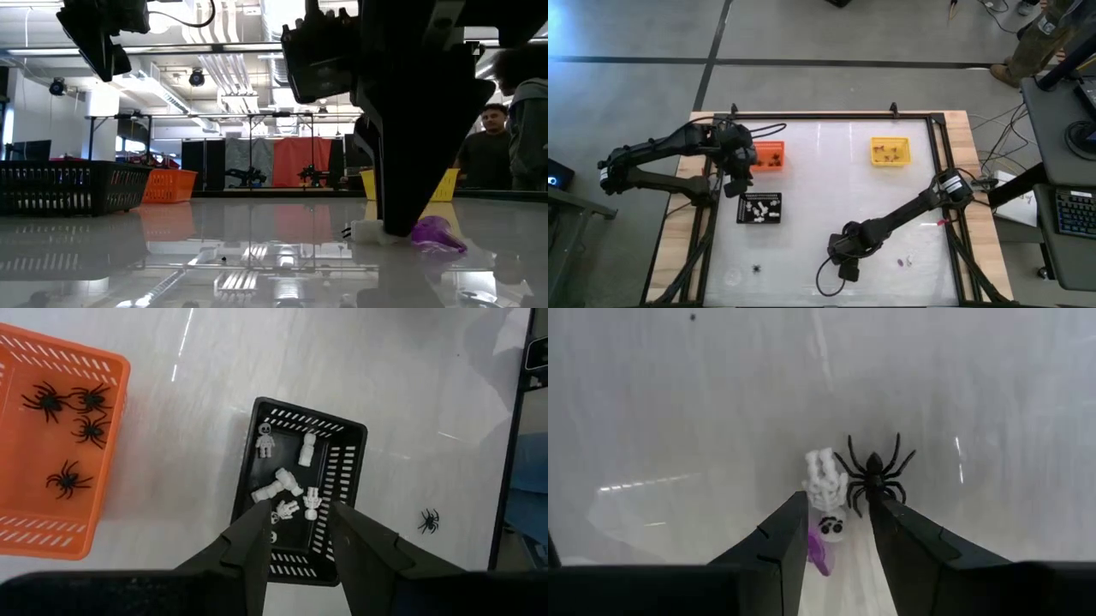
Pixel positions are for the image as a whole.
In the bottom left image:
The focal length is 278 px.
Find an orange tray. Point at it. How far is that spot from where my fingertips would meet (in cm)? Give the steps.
Where the fingertips would meet: pixel (302, 513), depth ≈ 11.0 cm
Orange tray: pixel (35, 527), depth ≈ 21.6 cm
Ahead = object depth - fingertip depth = 21.6 - 11.0 = 10.6 cm
Right of the fingertips ≈ -20.0 cm
Down from the fingertips ≈ 3.1 cm
Total distance = √(ahead² + right² + down²) = √(10.6² + (-20.0)² + 3.1²) = 22.8 cm
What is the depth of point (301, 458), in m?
0.29
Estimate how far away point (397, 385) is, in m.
0.34
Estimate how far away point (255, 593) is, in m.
0.07
